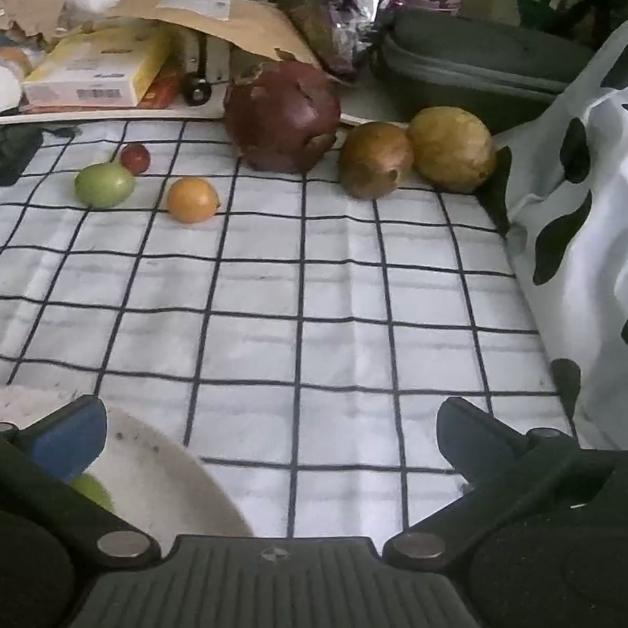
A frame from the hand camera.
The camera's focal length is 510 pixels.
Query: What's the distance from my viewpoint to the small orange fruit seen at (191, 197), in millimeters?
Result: 290
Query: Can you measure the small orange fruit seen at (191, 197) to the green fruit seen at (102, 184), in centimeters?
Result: 6.0
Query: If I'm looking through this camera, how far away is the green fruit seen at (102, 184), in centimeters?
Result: 29.7
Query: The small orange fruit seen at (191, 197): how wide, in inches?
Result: 1.2
